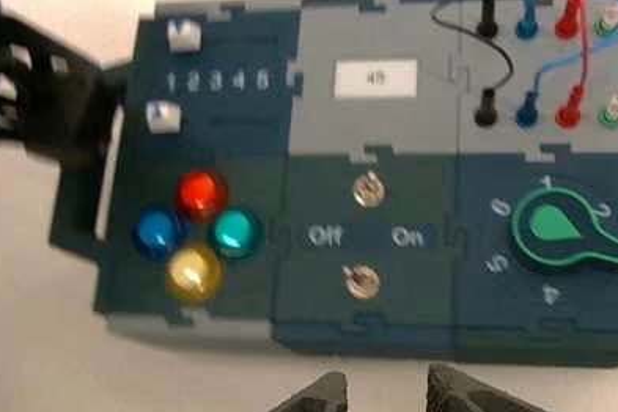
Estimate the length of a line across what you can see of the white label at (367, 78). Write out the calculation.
Physical size ≈ 4.9 cm
Edge pixels: (334, 78), (415, 78)
Apparent size = 415 - 334 = 81 px
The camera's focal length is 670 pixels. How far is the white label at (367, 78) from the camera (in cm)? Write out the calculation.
Distance = focal length × physical size / apparent size = 670 × 4.9 / 81 = 40.5 cm
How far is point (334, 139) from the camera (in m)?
0.39
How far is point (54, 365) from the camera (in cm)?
48.3
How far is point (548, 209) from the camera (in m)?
0.35
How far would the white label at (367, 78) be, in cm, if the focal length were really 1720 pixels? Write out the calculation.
Distance = focal length × physical size / apparent size = 1720 × 4.9 / 81 = 104.0 cm
